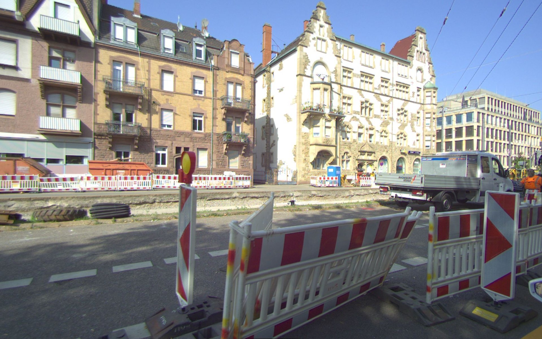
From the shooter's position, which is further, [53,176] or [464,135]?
[464,135]

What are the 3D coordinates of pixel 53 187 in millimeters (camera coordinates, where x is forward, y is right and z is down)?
(17687, -13985, 962)

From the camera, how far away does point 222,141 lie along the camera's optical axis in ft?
93.2

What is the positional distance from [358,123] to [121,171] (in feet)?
99.7

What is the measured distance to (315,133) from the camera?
3397 cm

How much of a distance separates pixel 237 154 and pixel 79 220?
23.0 meters

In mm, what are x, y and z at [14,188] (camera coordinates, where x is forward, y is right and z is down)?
(17003, -15800, 1017)

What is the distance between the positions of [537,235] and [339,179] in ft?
85.8

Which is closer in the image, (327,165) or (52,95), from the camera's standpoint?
(52,95)

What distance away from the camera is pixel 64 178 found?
17669 millimetres

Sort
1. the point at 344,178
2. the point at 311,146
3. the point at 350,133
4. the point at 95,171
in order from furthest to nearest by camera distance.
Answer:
the point at 350,133 > the point at 311,146 > the point at 344,178 > the point at 95,171

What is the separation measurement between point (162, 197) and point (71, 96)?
14730 millimetres

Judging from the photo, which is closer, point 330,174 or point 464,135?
point 330,174

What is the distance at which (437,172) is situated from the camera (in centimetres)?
1141

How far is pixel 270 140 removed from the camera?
38630 millimetres

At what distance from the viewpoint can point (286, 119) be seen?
3515cm

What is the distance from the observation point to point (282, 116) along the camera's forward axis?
1414 inches

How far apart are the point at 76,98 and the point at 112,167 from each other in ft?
23.9

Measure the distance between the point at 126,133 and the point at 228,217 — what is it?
19644 mm

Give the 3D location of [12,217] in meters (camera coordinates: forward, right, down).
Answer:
(6.56, -6.14, 1.04)

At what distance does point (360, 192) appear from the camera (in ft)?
73.2

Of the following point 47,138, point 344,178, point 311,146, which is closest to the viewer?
point 47,138

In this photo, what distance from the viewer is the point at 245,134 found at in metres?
29.5
